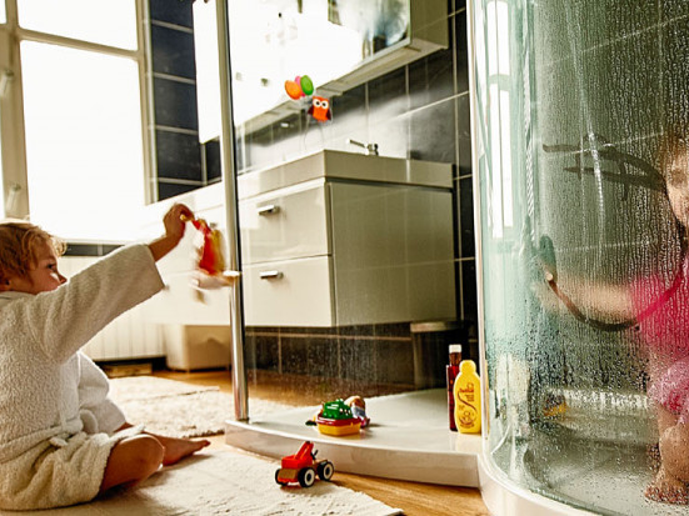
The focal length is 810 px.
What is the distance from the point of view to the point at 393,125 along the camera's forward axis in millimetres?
2051

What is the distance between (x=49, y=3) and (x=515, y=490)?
3.75m

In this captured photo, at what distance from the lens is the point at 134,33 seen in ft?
14.1

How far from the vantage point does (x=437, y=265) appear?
193 centimetres

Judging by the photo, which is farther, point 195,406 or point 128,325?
point 128,325

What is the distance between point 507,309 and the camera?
1092 mm

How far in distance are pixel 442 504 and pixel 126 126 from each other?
11.1 feet

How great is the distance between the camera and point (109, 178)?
4223 mm

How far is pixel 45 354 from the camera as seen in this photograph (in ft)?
4.87

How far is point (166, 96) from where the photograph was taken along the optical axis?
4256mm

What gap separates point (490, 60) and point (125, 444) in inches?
34.2

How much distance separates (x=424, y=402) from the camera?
1898 millimetres

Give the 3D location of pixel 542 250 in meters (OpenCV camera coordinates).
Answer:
(0.25, -0.01, 0.99)

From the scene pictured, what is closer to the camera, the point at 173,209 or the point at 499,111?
the point at 499,111

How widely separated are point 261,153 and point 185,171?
225cm

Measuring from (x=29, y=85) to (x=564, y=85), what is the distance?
3.57 metres

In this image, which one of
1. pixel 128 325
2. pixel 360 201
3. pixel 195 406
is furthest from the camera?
pixel 128 325

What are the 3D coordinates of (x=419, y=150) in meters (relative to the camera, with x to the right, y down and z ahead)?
(0.19, -0.27, 2.05)

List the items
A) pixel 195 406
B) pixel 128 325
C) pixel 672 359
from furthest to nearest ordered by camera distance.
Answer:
pixel 128 325, pixel 195 406, pixel 672 359

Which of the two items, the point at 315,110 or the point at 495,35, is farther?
the point at 315,110

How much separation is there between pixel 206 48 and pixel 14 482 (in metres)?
1.11

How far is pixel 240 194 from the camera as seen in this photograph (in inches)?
76.8

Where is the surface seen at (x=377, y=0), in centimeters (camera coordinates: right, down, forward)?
(8, -61, 195)
